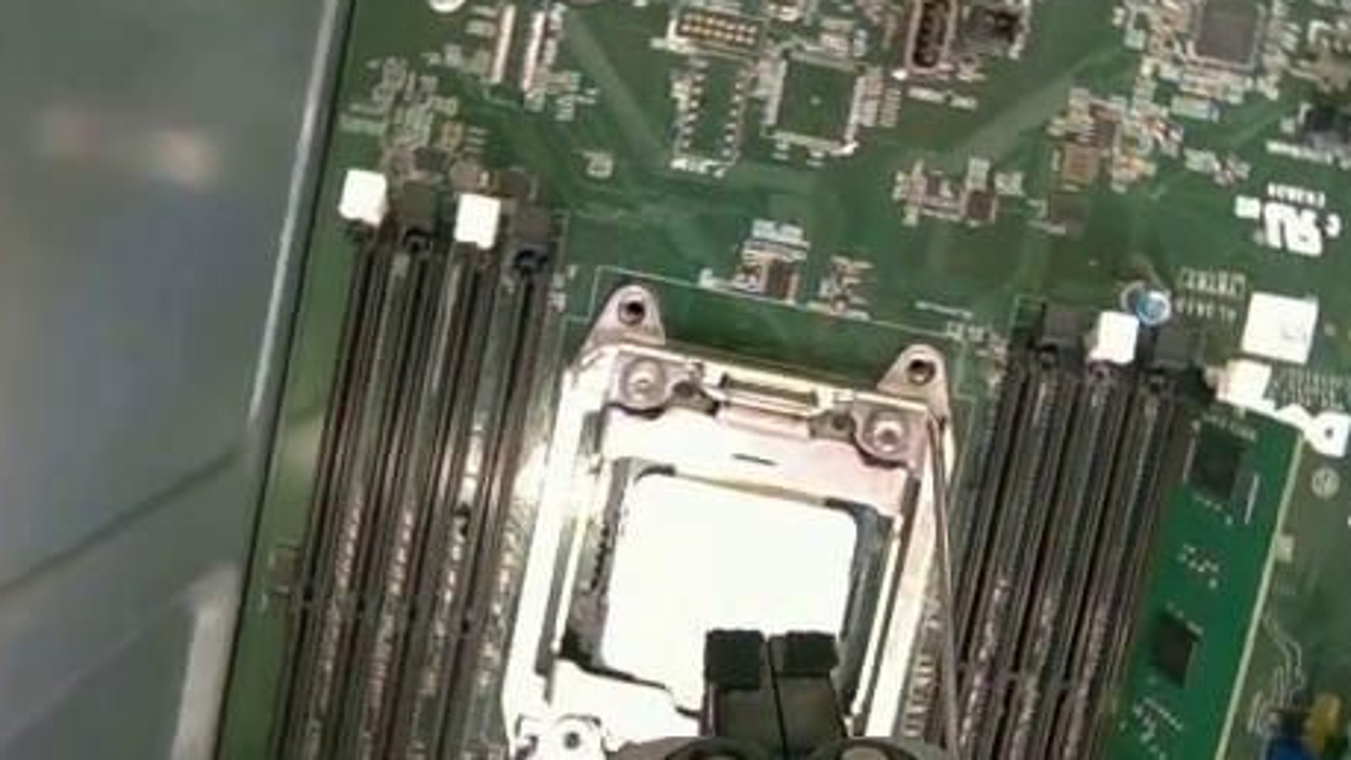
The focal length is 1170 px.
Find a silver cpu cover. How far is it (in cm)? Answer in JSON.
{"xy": [722, 496], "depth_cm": 21.6}
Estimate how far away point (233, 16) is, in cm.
17.5
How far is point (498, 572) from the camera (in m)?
0.224
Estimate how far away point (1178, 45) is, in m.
0.220
